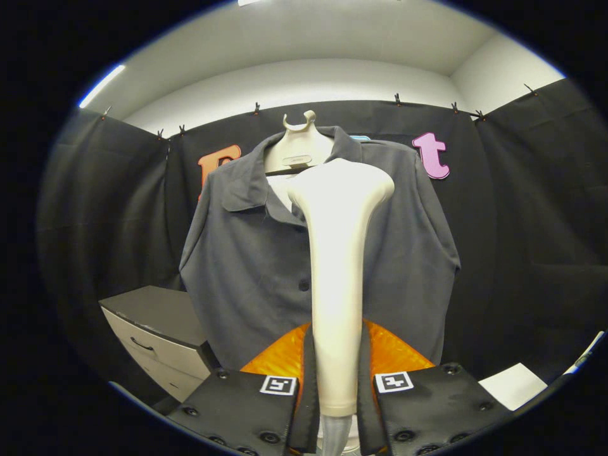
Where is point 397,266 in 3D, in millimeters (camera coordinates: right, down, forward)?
(138, 66, 282)

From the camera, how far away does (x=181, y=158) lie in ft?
3.792

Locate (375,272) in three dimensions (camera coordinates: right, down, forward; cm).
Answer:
(10.6, 7.6, 28.8)

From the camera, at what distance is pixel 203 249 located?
0.351 meters

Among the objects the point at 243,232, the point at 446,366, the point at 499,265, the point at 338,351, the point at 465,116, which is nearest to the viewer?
the point at 446,366

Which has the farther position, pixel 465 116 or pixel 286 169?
pixel 465 116

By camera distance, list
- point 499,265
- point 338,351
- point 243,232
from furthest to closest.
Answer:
point 499,265 → point 243,232 → point 338,351

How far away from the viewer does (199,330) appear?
1.300ft

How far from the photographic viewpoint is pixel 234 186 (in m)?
0.354

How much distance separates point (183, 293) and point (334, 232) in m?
0.760

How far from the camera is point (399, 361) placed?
0.069m

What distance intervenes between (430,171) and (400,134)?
27.6 cm

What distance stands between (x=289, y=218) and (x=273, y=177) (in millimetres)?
96

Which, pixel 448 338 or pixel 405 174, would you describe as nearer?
pixel 405 174

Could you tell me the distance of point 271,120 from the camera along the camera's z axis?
3.426 feet

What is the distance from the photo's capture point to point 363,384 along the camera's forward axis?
56 mm

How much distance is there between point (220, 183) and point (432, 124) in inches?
45.13

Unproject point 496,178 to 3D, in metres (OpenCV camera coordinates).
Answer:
(1.055, -0.343, 0.752)

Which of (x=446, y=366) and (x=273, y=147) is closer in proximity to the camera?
(x=446, y=366)

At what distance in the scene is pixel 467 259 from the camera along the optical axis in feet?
2.634

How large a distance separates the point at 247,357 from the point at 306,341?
30.0 cm

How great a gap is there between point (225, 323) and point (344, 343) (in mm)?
306

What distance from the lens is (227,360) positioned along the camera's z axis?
0.956 feet
